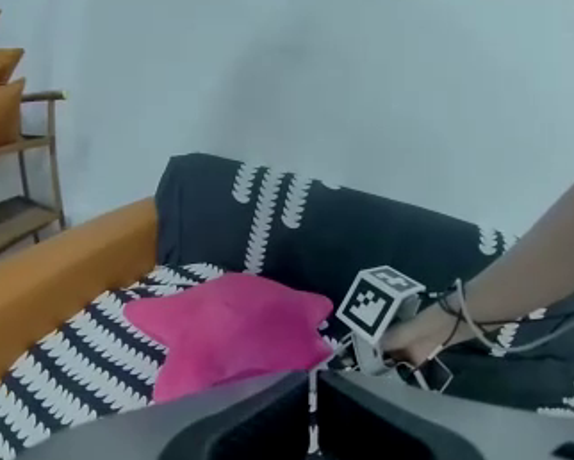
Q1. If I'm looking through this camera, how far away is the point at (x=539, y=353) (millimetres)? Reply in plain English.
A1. The distance from the camera to the point at (x=539, y=353) is 510 mm.

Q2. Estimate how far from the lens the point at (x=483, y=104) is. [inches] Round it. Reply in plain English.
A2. Looking through the camera, the point at (x=483, y=104) is about 19 in away.

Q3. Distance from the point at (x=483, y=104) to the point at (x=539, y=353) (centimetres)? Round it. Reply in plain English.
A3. As the crow flies, the point at (x=539, y=353) to the point at (x=483, y=104) is 67 cm.

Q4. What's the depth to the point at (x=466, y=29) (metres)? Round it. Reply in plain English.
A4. The distance from the camera to the point at (x=466, y=29) is 0.44 m.

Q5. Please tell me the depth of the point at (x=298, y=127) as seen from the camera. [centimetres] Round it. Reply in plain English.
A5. Measured from the camera, the point at (x=298, y=127) is 62 cm away.

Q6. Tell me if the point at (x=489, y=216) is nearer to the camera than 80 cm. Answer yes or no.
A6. yes

